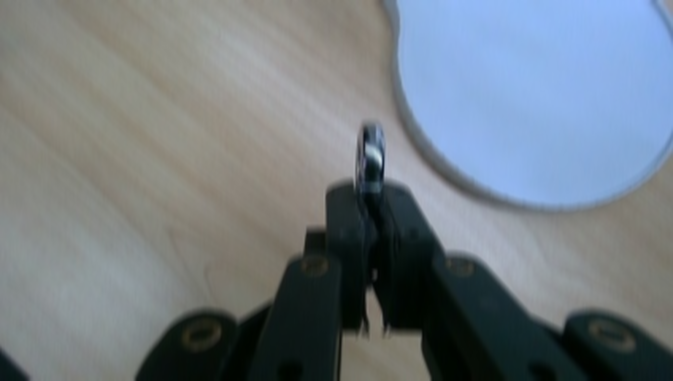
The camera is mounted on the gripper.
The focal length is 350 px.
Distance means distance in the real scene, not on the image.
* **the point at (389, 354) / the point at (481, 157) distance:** 0.117 m
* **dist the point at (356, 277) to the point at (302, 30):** 0.179 m
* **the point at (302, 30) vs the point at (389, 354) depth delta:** 0.029 m
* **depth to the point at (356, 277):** 0.078 m
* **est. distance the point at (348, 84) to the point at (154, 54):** 0.118 m
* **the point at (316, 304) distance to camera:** 0.061 m
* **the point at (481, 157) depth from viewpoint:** 0.187 m
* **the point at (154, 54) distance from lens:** 0.206 m
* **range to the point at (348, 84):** 0.206 m
